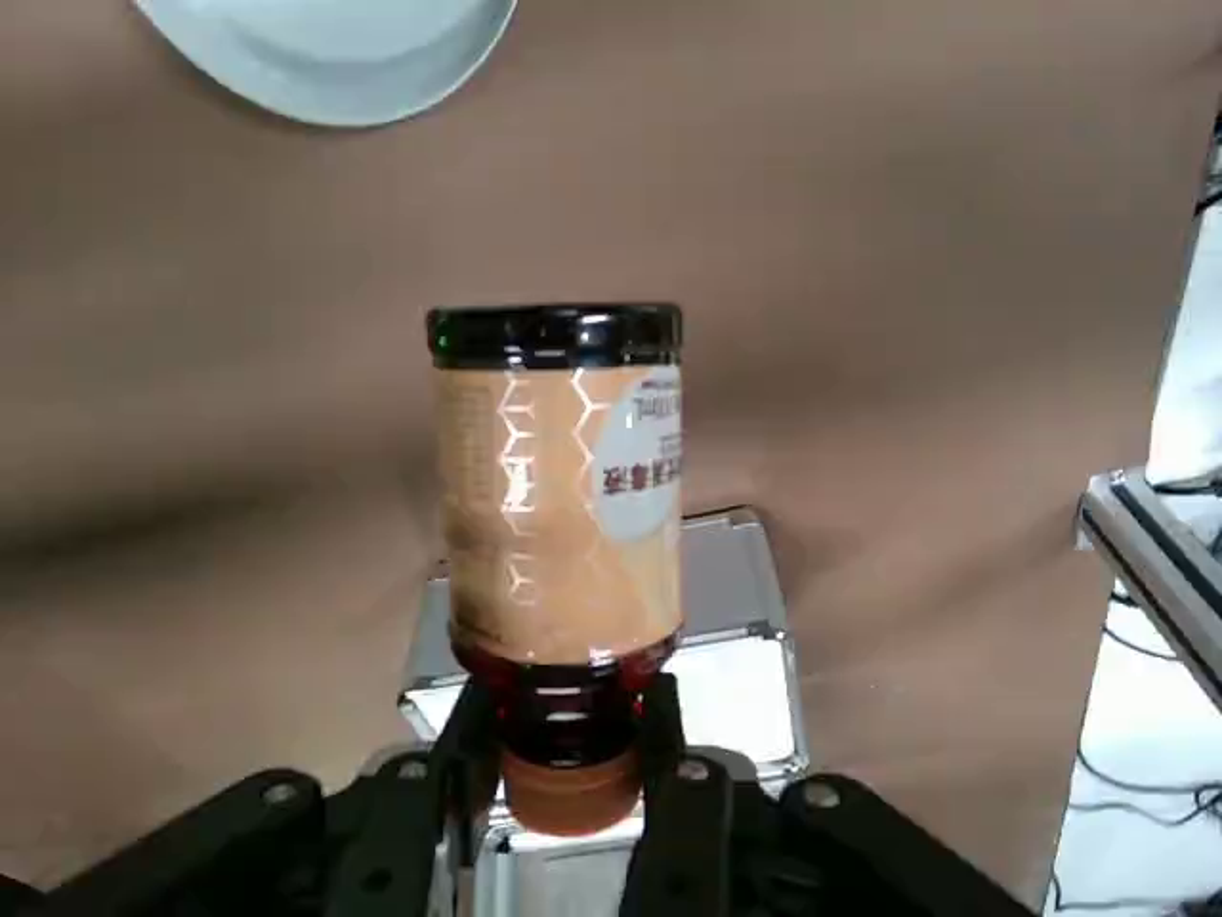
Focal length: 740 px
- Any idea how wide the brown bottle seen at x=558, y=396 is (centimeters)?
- 3.9 cm.
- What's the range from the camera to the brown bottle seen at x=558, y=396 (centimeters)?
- 11.1 cm.
